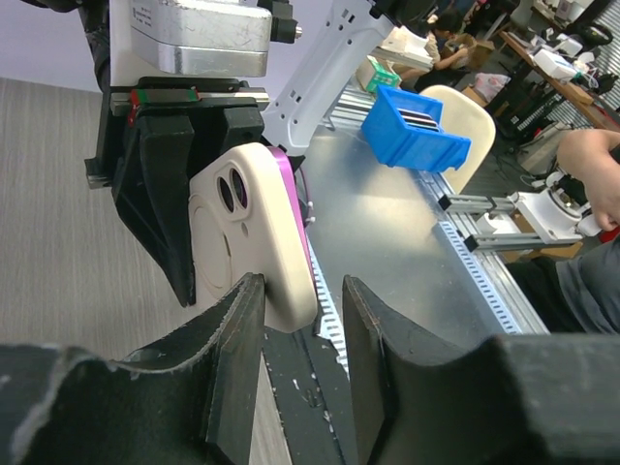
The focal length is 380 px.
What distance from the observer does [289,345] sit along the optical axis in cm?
49.4

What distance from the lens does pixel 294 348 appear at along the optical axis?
1.620 ft

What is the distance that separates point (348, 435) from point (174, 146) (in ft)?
1.335

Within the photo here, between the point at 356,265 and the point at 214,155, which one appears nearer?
the point at 214,155

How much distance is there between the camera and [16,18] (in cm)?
54.6

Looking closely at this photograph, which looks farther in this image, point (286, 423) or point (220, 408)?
point (286, 423)

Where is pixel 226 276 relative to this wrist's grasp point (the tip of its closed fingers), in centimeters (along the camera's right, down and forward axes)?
(-3.8, 0.2, 3.5)

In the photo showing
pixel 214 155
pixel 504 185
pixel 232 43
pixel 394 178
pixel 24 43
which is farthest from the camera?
pixel 504 185

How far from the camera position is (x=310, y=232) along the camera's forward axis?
0.635 metres

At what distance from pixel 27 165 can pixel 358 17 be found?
457 mm

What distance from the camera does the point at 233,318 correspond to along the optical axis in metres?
0.096

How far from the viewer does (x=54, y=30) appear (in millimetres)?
574

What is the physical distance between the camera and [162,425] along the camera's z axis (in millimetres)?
52

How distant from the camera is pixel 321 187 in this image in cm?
72.2

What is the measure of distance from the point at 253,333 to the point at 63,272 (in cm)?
41.3

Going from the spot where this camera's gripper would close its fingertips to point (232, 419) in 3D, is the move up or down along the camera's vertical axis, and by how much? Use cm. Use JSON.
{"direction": "down", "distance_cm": 2.3}

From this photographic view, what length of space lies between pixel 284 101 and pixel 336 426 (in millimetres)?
399

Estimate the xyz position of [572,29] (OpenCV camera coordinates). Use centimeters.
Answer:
(211.3, -165.9, 304.4)

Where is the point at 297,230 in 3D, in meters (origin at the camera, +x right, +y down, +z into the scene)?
(-0.005, -0.002, 0.138)

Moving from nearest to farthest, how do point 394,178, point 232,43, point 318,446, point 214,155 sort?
point 232,43 < point 214,155 < point 318,446 < point 394,178

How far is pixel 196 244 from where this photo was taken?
8.31 inches

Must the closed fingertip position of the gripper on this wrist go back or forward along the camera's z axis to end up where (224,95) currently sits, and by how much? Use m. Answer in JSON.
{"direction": "forward", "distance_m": 0.041}

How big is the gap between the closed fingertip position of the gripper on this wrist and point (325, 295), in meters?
0.423

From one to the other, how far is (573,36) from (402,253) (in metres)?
3.317

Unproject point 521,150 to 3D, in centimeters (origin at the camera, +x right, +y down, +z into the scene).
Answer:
(202.0, -80.4, 361.6)

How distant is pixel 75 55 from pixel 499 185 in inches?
120.38

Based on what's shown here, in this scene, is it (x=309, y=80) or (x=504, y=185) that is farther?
(x=504, y=185)
